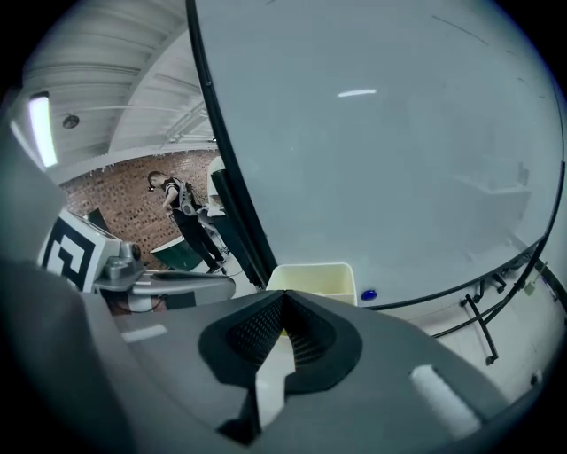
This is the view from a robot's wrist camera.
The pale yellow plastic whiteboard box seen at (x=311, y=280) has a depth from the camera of 8.0 inches.
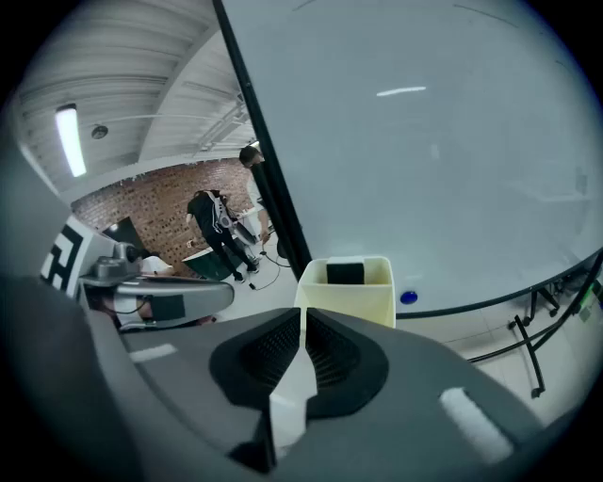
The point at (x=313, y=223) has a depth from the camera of 8.0 inches.
